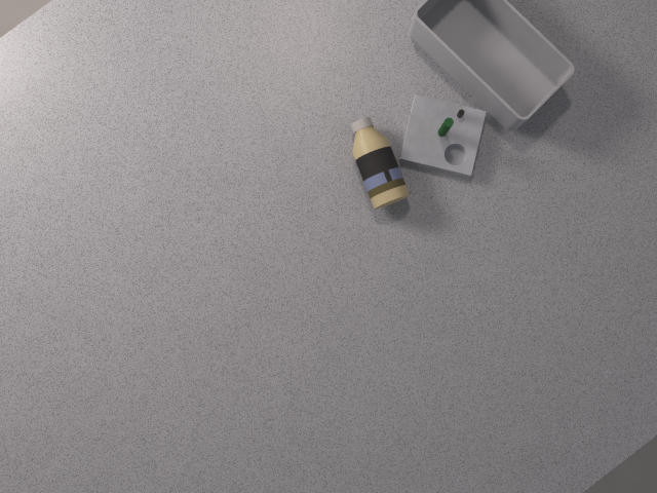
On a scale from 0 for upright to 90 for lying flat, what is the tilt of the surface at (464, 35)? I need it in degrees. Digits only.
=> 90
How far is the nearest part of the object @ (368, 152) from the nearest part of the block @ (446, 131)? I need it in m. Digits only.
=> 0.008
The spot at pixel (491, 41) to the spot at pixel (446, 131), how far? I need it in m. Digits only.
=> 0.169
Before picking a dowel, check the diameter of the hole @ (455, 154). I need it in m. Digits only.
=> 0.032
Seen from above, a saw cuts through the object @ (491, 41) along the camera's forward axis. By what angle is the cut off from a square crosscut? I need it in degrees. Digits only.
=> 45
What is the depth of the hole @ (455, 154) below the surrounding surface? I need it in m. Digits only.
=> 0.014
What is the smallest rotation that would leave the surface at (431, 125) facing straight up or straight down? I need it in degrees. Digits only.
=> 0
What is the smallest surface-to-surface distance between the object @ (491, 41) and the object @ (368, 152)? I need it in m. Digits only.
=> 0.132
